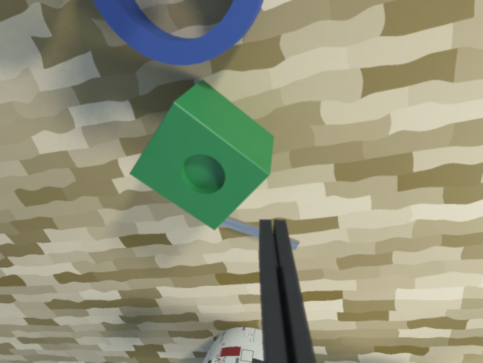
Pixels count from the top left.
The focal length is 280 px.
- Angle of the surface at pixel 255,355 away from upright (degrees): 10
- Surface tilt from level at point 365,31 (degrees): 0
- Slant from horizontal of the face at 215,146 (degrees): 0
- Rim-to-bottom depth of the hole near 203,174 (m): 0.005
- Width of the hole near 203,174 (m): 0.027
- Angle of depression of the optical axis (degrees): 58
